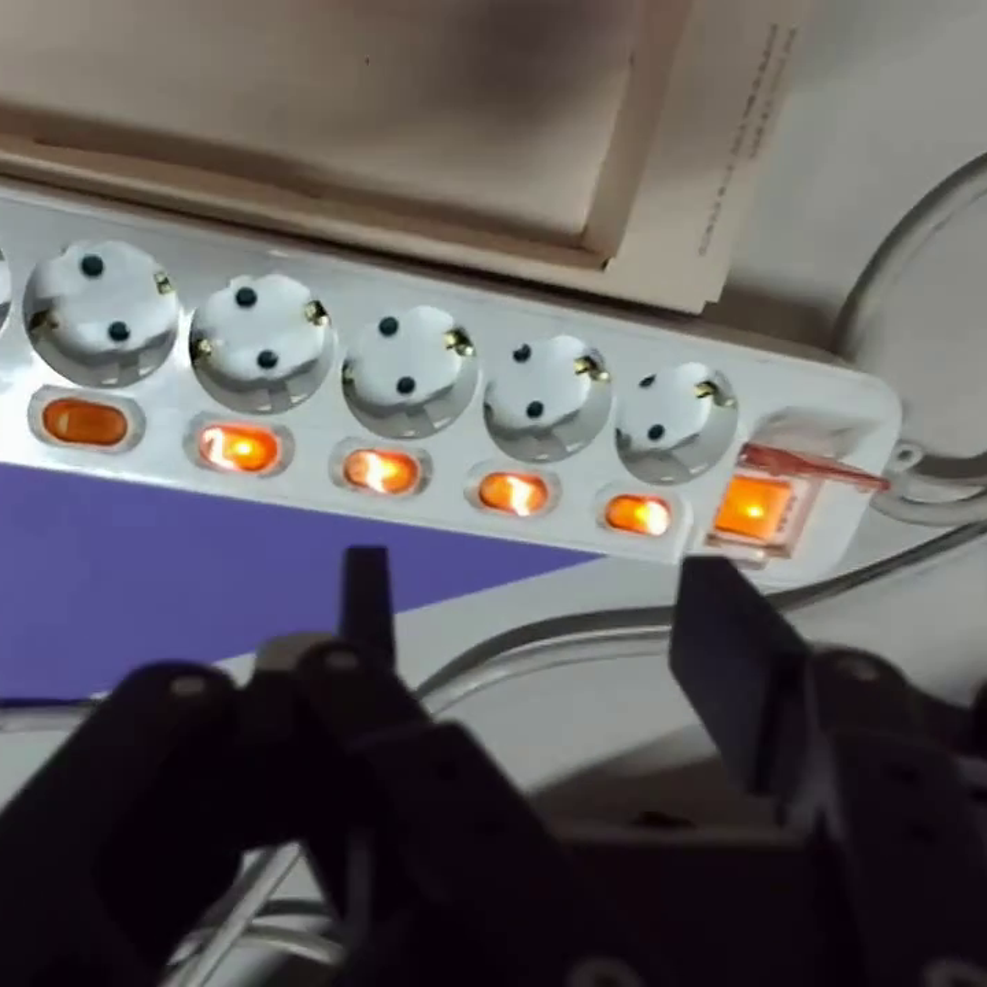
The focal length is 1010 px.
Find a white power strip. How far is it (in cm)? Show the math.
Location: (289, 374)
Edge pixels: (312, 509), (360, 262)
Span in pixels = √((360 - 312)² + (509 - 262)²) = 252 px
Real span ≈ 7.3 cm
Depth = focal length · real span / span in pixels = 1010 · 7.3 / 252 = 29.3 cm
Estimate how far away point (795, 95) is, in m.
0.307
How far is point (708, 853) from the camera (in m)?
0.094
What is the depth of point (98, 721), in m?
0.110
